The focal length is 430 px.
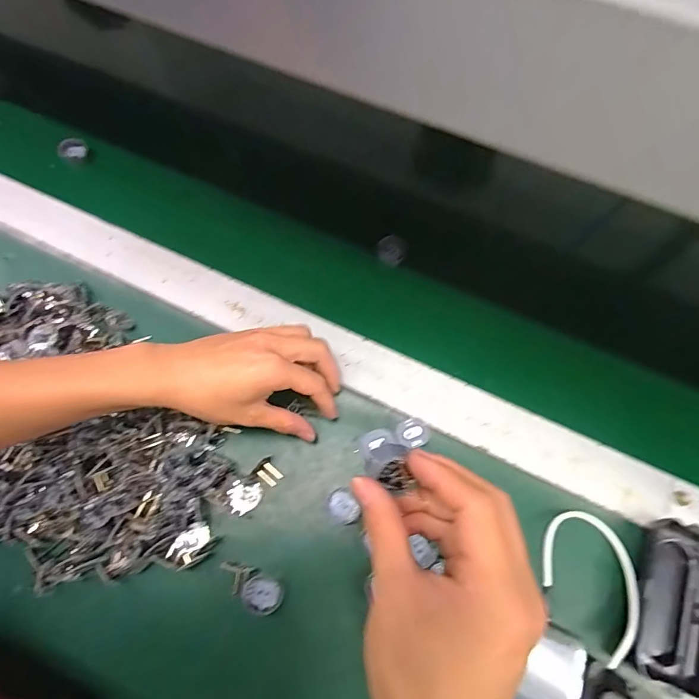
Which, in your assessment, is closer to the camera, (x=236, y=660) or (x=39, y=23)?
(x=236, y=660)

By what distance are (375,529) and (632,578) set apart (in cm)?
24.0

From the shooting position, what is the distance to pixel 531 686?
10.87 inches

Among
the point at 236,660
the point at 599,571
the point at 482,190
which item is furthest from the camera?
the point at 482,190

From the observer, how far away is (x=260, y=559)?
0.344 m

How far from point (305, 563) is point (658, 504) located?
0.954 feet

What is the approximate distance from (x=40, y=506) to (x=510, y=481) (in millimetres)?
375

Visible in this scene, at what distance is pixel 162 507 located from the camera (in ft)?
1.090

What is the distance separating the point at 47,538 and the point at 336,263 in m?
0.359

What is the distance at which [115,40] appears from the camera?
1.024 m

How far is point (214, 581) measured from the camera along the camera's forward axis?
336mm

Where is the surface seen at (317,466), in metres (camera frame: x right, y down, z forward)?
(-0.027, 0.100, 0.366)

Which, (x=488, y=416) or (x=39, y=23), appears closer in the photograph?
(x=488, y=416)

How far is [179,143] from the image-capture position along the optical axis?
1.116 m

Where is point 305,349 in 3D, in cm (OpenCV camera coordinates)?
(-3.5, 0.0, 34.0)

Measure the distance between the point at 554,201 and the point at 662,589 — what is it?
781 millimetres

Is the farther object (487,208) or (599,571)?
(487,208)

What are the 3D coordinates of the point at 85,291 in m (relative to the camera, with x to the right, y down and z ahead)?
(-0.258, -0.057, 0.418)

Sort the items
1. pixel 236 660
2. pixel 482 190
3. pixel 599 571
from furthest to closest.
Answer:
pixel 482 190, pixel 599 571, pixel 236 660

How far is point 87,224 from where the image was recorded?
0.444m

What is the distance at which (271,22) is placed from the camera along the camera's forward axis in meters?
0.162

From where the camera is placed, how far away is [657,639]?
320 millimetres

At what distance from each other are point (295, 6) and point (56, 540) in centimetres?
39.3
